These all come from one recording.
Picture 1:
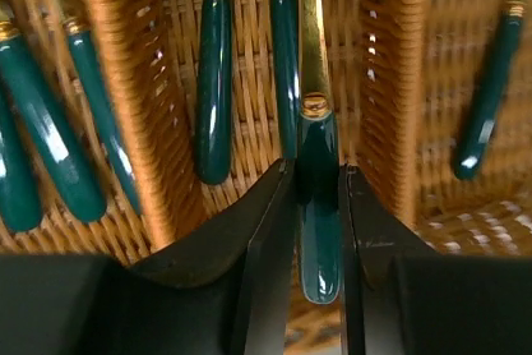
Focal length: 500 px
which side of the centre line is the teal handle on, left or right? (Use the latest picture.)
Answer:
Left.
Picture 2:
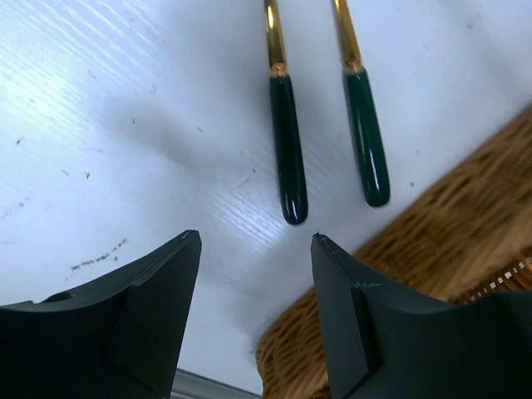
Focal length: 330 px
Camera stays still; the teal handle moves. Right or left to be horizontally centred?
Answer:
Left.
